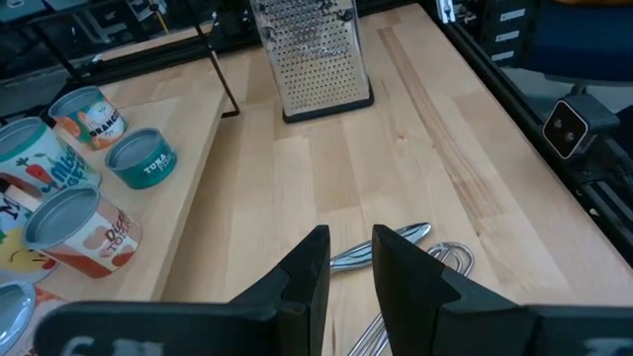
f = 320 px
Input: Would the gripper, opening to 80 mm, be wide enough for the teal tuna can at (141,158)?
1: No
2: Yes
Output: 2: Yes
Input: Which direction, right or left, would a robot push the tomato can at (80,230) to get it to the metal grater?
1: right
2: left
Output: 1: right
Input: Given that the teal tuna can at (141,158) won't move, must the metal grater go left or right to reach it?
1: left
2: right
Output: 1: left
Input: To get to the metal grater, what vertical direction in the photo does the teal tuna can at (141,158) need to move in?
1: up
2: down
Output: 1: up
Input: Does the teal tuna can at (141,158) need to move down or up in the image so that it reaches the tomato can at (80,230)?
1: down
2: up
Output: 1: down
